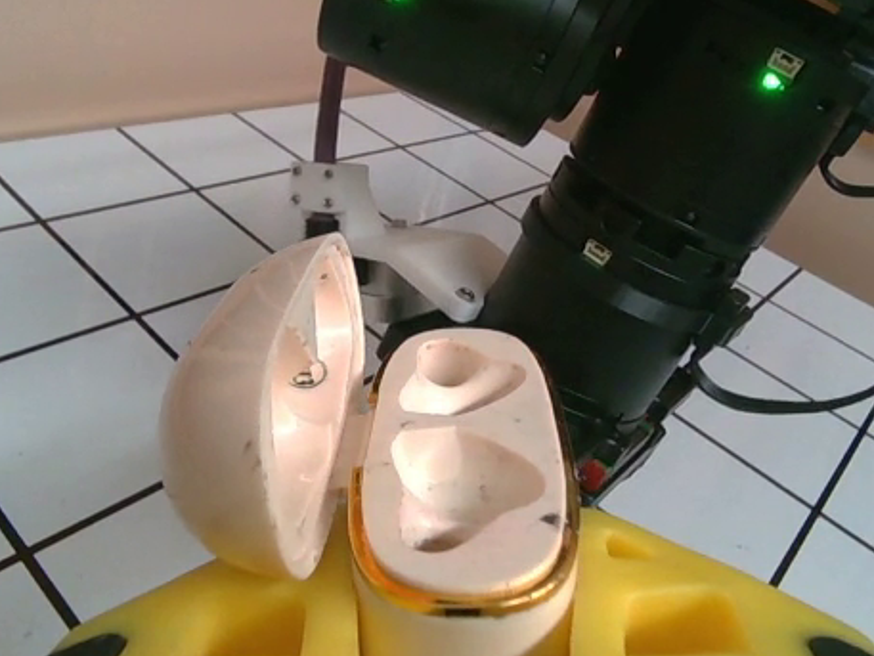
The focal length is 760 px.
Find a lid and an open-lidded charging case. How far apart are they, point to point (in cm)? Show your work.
Lid: pixel (264, 385), depth ≈ 6.5 cm
Open-lidded charging case: pixel (448, 458), depth ≈ 8.2 cm
Gap in the image plane ≈ 1.9 cm
Depth gap = 8.2 − 6.5 = 1.7 cm
Distance = √(gap in the image plane² + depth gap²) = √(1.9² + 1.7²) = 2.5 cm
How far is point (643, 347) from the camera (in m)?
0.19
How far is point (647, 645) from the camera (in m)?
0.07
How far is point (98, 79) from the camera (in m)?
0.56
